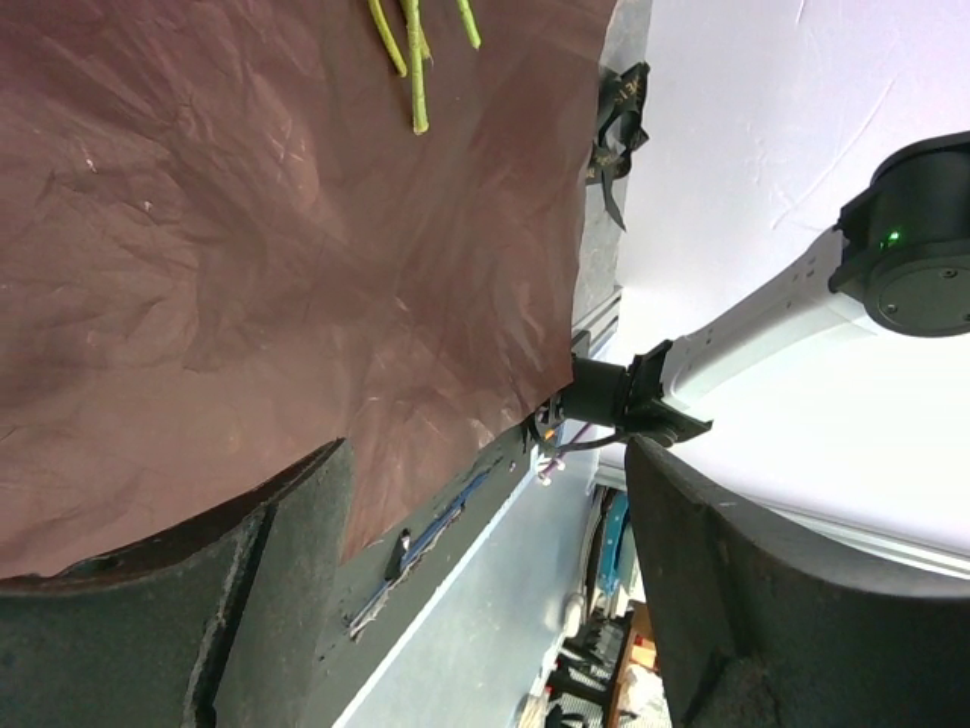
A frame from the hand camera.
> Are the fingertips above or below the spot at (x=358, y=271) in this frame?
The fingertips appear below the spot at (x=358, y=271) in the frame.
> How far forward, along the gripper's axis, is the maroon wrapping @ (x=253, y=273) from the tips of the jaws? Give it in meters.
0.072 meters in the pointing direction.
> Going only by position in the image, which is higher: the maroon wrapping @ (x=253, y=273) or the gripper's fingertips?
The maroon wrapping @ (x=253, y=273) is higher in the image.
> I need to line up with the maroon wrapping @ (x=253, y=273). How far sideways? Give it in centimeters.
It comes to 8.0 centimeters to the left.
